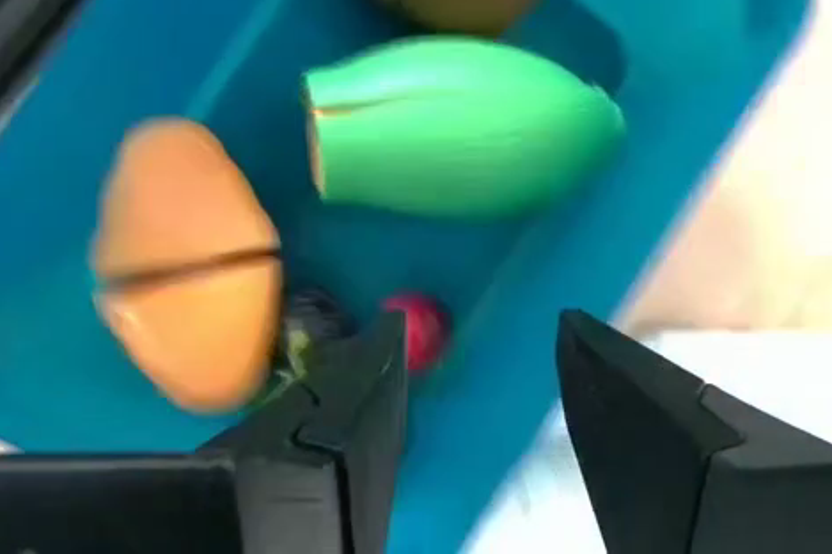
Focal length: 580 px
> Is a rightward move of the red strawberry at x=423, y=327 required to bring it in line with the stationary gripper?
yes
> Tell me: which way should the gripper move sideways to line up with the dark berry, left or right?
left
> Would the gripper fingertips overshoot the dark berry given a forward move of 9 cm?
yes
